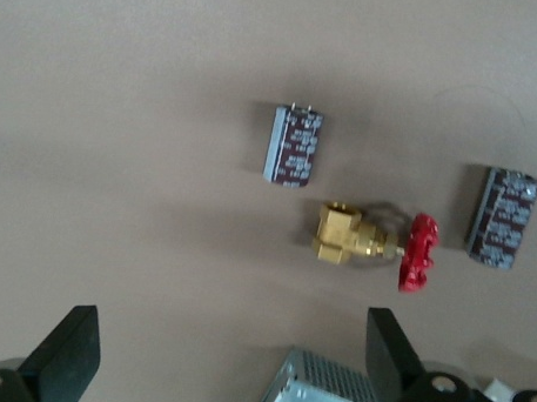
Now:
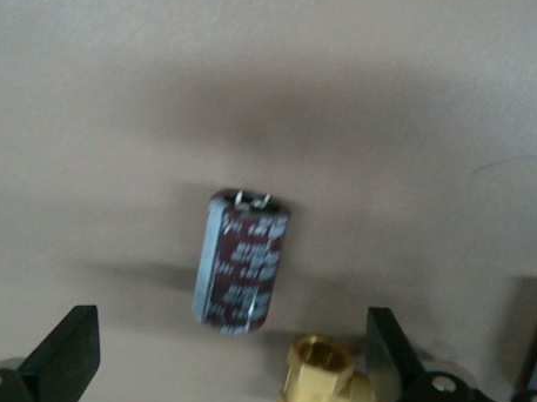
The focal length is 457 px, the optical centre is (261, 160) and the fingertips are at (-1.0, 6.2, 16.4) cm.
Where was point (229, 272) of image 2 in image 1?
[289, 147]
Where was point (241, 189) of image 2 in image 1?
[294, 103]
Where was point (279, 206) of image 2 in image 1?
[317, 112]
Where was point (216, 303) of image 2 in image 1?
[281, 167]
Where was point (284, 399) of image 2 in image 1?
[318, 238]
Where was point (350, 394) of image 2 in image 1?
[359, 230]
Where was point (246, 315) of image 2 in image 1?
[298, 175]
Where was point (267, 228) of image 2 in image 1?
[311, 122]
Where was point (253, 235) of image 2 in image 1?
[303, 125]
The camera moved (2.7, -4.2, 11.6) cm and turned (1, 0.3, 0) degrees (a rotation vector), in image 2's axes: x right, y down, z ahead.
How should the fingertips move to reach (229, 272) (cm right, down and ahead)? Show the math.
Same point in image 1: (289, 147)
Lens distortion: small
Corrected for the turn = (289, 147) rotated by (-1, -0.3, 0) degrees = (287, 155)
Shift in y = 155 − 272 = -117 px
Pixels from centre = 155 − 160 = -5 px
Depth = (focal length × move down − pixels from centre × move ahead) ÷ shift = (457 × (-4.2) − (-5) × 11.6) ÷ (-117) = (-1919.4 − (-58)) ÷ (-117) = -1861.4 ÷ (-117) = 15.9 cm
Right of the camera = (x − centre x) × depth ÷ focal length = (229 − 261) × 15.9 ÷ 457 = -1.1 cm
Down from the camera = (y − centre y) × depth ÷ focal length = (272 − 160) × 15.9 ÷ 457 = 3.9 cm
Offset = (right, down, depth) − fingertips = (-1.1, 3.9, 15.9) − (-1.0, 6.2, 16.4) = (-0.1, -2.3, -0.5) cm
Is that point where the fingertips would close? no
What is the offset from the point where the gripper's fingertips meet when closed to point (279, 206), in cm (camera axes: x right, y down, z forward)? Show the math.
Same point in image 1: (317, 112)
Lens distortion: small
Corrected for the turn = (317, 112) rotated by (-1, -0.3, 0) degrees = (314, 120)
Shift in y = 120 − 206 = -86 px
Pixels from centre = 120 − 160 = -40 px
Depth = (focal length × move down − pixels from centre × move ahead) ÷ shift = (457 × (-4.2) − (-40) × 11.6) ÷ (-86) = (-1919.4 − (-464)) ÷ (-86) = -1455.4 ÷ (-86) = 16.9 cm
Right of the camera = (x − centre x) × depth ÷ focal length = (279 − 261) × 16.9 ÷ 457 = 0.7 cm
Down from the camera = (y − centre y) × depth ÷ focal length = (206 − 160) × 16.9 ÷ 457 = 1.7 cm
Offset = (right, down, depth) − fingertips = (0.7, 1.7, 16.9) − (-1.0, 6.2, 16.4) = (1.7, -4.5, 0.5) cm
Is that point where the fingertips would close? no
